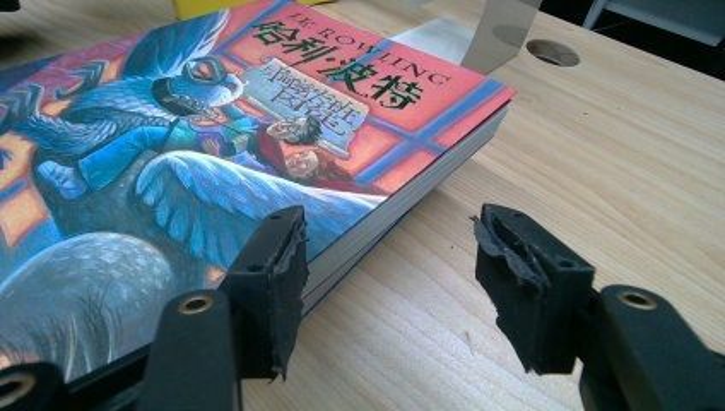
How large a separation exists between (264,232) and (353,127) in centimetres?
8.2

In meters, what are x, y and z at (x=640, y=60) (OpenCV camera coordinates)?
(0.266, -0.138, 0.352)

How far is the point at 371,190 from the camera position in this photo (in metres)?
0.132

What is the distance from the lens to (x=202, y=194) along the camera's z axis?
0.128 meters

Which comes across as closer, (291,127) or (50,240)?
(50,240)

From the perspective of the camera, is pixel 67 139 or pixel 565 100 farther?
pixel 565 100

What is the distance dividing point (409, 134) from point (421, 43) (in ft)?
0.661

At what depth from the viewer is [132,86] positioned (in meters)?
0.164

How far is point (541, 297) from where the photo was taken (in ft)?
0.229

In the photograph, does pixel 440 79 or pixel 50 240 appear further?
pixel 440 79

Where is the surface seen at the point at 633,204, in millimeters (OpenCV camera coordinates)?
(164, -1, 222)

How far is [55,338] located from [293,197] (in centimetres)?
7.3

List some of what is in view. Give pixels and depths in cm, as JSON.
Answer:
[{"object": "flat book", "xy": [214, 163], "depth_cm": 13.8}]

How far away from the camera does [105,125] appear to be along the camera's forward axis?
145 mm

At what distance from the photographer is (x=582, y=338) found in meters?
0.068

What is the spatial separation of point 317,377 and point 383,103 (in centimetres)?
11.7

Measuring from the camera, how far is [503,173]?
22.7 centimetres

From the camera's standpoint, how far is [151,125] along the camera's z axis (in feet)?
0.486
